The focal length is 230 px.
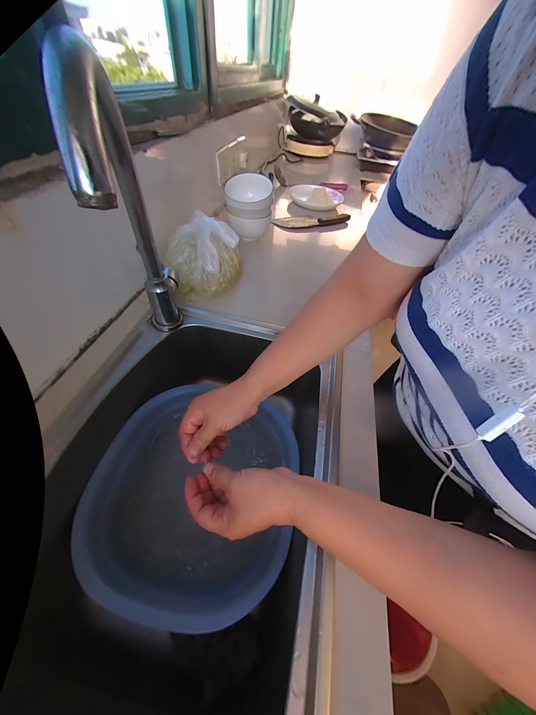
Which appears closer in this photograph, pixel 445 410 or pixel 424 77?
pixel 445 410

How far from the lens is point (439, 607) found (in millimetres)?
164

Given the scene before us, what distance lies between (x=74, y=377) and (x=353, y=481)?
43.0 cm

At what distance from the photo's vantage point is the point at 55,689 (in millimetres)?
247

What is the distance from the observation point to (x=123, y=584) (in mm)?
302

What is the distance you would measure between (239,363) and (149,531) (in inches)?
12.73

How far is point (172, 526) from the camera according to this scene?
38.7 centimetres

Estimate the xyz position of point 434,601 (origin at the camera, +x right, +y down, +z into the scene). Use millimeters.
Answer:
(118, 173, 166)

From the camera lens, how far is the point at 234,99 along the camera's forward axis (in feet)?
2.494

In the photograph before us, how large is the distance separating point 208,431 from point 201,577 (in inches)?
8.84

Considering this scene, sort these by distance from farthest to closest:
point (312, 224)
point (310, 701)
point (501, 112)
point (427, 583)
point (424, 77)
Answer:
point (424, 77) > point (312, 224) > point (310, 701) > point (427, 583) > point (501, 112)

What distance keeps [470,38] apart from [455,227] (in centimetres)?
192.2

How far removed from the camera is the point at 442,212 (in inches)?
7.58

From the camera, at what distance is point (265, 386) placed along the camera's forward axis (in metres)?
0.307

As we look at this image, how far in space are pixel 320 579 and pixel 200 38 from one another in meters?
0.978

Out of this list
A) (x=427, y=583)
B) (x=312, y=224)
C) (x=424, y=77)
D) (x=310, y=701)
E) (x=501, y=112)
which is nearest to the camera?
(x=501, y=112)

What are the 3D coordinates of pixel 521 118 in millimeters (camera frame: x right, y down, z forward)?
(147, -138, 135)

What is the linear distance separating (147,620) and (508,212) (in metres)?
0.506

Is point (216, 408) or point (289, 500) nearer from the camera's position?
point (289, 500)

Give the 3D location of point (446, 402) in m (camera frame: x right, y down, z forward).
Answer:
(0.158, 0.039, 0.207)

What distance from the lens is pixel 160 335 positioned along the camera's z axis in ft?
1.419

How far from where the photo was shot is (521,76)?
0.130 meters

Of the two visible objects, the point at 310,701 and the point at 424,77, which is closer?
the point at 310,701
